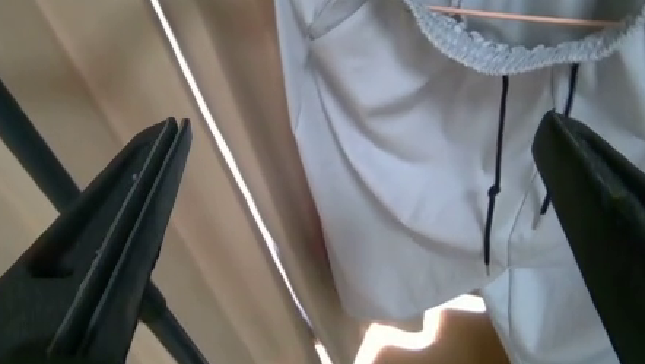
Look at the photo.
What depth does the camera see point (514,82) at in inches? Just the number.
14.3
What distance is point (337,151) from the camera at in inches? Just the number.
20.5
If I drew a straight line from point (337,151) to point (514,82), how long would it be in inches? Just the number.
8.3
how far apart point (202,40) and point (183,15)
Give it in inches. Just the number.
1.4
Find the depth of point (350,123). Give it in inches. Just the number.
19.1
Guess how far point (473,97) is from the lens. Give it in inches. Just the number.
16.0
